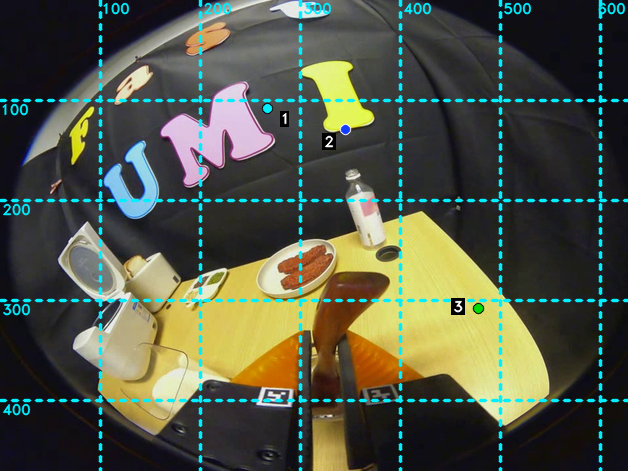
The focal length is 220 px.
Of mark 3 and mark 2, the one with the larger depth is mark 2.
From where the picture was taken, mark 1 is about 51.2cm away.
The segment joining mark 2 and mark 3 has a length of 59.9cm.
